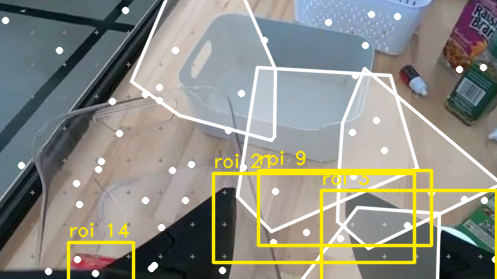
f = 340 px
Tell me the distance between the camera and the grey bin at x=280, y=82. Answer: 459 mm
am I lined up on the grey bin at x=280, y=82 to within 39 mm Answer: yes
